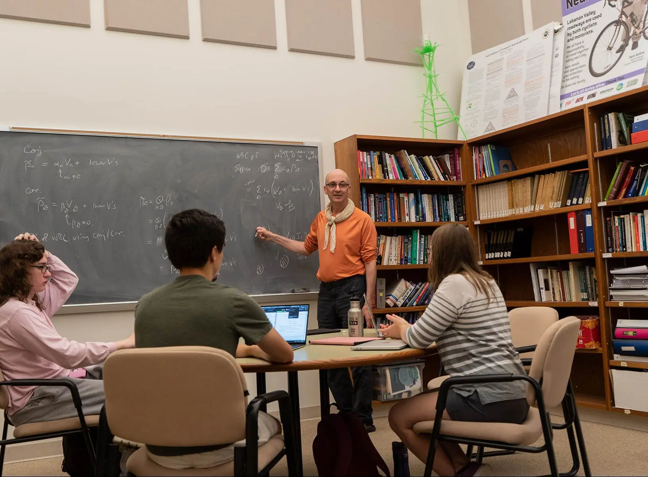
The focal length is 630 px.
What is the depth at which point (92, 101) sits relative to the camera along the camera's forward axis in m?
4.25

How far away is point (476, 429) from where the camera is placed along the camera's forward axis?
2.32 meters

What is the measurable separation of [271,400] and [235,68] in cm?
332

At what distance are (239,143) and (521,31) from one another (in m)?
2.56

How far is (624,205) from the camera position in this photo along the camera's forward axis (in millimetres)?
4211

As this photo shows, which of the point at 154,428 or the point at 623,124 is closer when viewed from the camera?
the point at 154,428

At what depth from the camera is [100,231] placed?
418 centimetres

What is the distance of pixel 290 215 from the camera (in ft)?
15.7

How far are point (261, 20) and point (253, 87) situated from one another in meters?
0.53

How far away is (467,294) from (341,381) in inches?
77.8

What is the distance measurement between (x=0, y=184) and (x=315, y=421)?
265 centimetres

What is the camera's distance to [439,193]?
538 cm

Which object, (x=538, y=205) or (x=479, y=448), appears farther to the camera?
(x=538, y=205)

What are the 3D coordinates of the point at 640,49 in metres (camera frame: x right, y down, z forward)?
(2.15, -1.28, 4.25)

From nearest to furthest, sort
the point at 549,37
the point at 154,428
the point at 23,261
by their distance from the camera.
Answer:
the point at 154,428 < the point at 23,261 < the point at 549,37

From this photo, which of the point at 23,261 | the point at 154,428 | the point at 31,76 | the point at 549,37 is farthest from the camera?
the point at 549,37

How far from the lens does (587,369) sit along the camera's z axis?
470 centimetres

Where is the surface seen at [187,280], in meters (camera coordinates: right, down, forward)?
(-0.44, 0.14, 2.03)

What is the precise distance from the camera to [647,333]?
3799 millimetres

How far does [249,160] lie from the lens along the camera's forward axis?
184 inches

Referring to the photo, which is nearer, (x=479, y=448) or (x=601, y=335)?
(x=479, y=448)

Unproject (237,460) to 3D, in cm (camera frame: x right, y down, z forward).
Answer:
(-25, 64, 181)

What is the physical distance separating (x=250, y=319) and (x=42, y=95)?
2.91m
